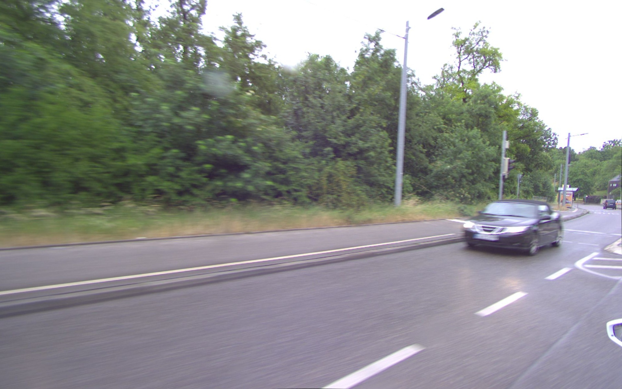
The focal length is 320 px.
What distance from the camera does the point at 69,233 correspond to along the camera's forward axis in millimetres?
6875

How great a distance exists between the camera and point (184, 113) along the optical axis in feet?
29.5

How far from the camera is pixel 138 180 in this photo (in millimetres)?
10102

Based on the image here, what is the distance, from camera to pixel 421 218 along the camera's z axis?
14456 mm

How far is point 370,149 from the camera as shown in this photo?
16260mm

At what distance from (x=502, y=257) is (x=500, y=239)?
53.6 inches

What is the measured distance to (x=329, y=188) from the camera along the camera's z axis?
13877 mm

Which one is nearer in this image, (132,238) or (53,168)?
(132,238)

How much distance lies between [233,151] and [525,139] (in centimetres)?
6273

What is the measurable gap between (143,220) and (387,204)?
10910mm

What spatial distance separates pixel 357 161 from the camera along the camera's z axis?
14919 mm

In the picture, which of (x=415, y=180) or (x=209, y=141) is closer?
(x=209, y=141)

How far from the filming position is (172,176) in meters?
9.72

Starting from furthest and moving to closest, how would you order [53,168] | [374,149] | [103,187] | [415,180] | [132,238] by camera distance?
[415,180]
[374,149]
[103,187]
[53,168]
[132,238]

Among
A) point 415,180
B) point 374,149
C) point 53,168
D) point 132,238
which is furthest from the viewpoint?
point 415,180

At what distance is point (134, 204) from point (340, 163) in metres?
8.00

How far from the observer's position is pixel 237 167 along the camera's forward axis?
11.7m

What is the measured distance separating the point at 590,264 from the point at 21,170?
13287 mm

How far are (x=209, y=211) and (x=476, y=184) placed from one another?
63.4ft

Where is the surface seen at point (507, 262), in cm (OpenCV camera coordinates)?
(437, 142, 717)

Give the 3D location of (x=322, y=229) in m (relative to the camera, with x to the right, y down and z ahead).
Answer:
(0.28, 1.00, 9.98)

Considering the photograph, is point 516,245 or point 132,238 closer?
point 132,238

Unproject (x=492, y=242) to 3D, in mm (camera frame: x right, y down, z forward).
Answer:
(5306, 1300, 9460)
